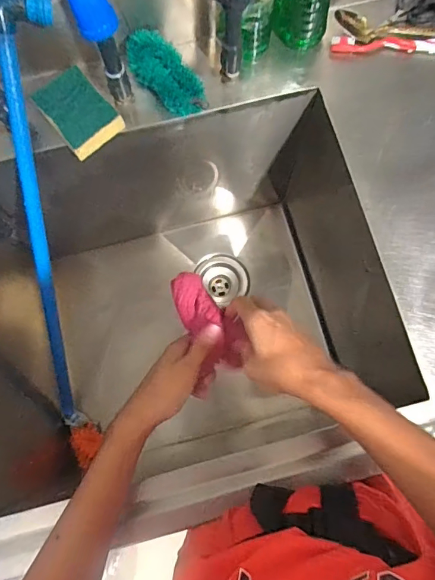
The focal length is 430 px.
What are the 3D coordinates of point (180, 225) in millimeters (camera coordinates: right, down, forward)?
(-77, -136, 908)

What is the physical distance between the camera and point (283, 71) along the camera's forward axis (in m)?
0.627

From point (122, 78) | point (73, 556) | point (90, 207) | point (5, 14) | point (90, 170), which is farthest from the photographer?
point (90, 207)

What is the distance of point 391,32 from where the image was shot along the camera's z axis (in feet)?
1.953

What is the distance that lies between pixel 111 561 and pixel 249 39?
32.49 inches

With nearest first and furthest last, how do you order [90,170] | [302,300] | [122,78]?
[122,78], [90,170], [302,300]

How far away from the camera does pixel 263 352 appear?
16.25 inches

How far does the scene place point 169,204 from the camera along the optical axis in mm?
847

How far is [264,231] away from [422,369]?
1.572 feet

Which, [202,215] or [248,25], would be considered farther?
[202,215]

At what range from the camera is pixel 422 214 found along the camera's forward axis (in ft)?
1.788

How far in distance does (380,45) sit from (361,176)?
0.656 feet

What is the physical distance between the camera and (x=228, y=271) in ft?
2.939

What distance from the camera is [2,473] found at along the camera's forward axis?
538mm

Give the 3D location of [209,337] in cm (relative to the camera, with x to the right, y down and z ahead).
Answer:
(-0.9, 5.1, 45.8)

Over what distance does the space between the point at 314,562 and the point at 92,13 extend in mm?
369

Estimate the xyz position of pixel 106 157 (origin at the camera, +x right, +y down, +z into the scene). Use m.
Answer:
(-0.158, -0.189, 0.613)

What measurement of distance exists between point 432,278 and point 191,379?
313mm

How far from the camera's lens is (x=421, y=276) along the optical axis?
20.40 inches

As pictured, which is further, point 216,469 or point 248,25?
point 248,25

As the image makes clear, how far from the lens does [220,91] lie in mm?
604

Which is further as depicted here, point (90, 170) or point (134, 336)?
point (134, 336)

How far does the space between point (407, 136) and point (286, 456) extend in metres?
0.447
